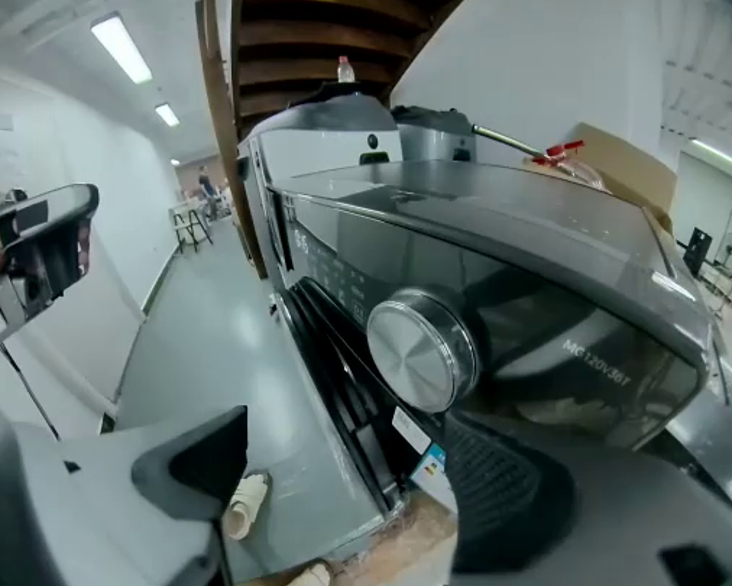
When the spot at 236,154 and the spot at 518,369 are compared by distance to the camera, the closer is the spot at 518,369.
The distance from the spot at 345,443 to the spot at 349,376 is 74 mm.
From where the picture was taken, the spot at 349,376 is about 231 mm away.
In camera coordinates, the spot at 345,443 has a depth of 206 mm.
Relative to the camera, the spot at 151,314 sits at a depth of 1478 mm.
